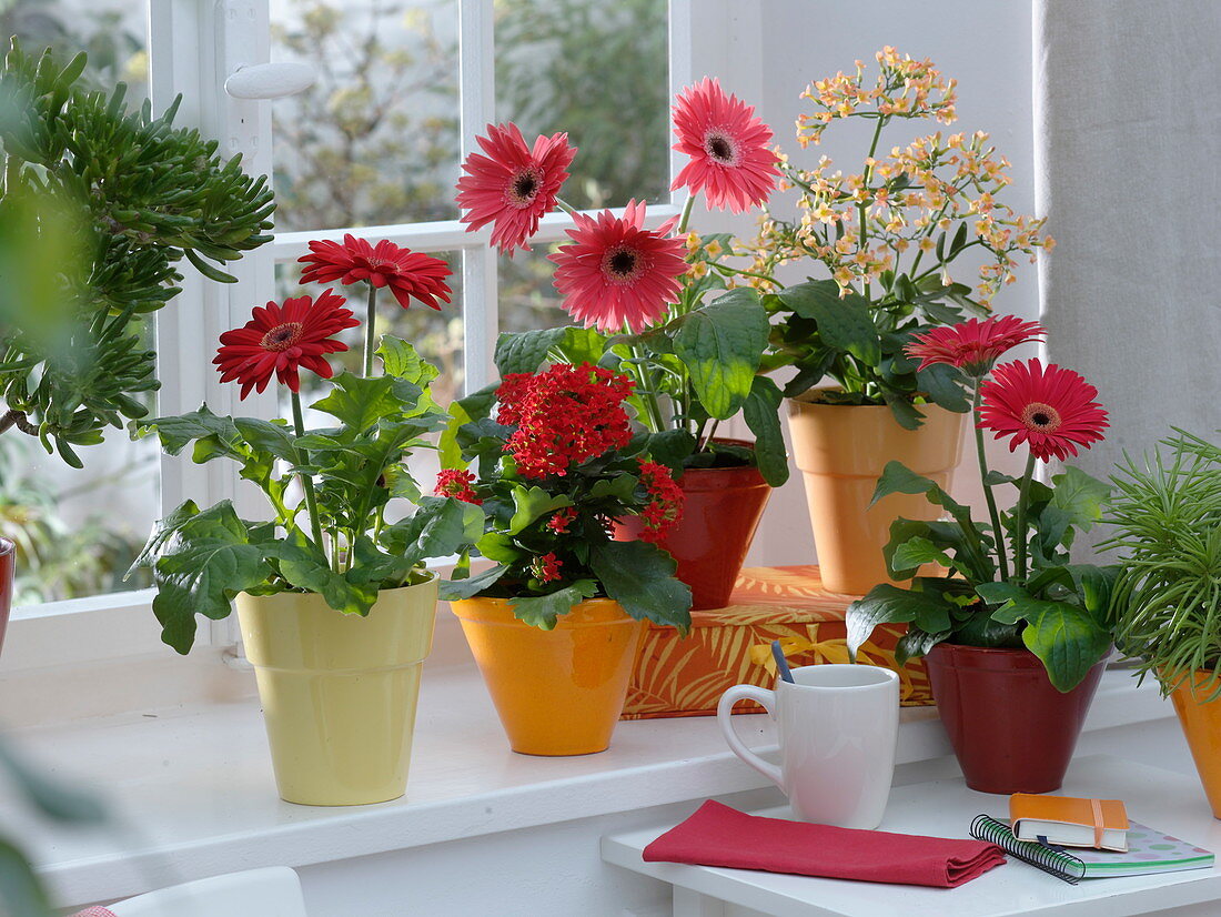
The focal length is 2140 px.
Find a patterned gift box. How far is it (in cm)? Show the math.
Location: (749, 646)
Edges: (633, 673), (901, 624)
Apparent size = √((901 − 633)² + (673 − 624)²) = 272 px
Actual size ≈ 18.8 cm
Depth = focal length × actual size / apparent size = 2140 × 18.8 / 272 = 147.9 cm
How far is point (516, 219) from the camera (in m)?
1.384
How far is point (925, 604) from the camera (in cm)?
140.1
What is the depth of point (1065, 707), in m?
1.384
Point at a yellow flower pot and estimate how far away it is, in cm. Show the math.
Location: (340, 692)
Edges: (337, 804), (340, 613)
Apparent size = √((340 − 337)² + (804 − 613)²) = 191 px
Actual size ≈ 11.2 cm
Depth = focal length × actual size / apparent size = 2140 × 11.2 / 191 = 125.5 cm
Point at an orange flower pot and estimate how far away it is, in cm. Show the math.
Location: (855, 475)
Edges: (830, 590), (887, 406)
Apparent size = √((887 − 830)² + (590 − 406)²) = 193 px
Actual size ≈ 14.0 cm
Depth = focal length × actual size / apparent size = 2140 × 14.0 / 193 = 155.2 cm
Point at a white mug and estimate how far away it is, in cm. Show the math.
Location: (828, 741)
Edges: (778, 679), (884, 810)
Apparent size = √((884 − 778)² + (810 − 679)²) = 169 px
Actual size ≈ 10.4 cm
Depth = focal length × actual size / apparent size = 2140 × 10.4 / 169 = 131.7 cm
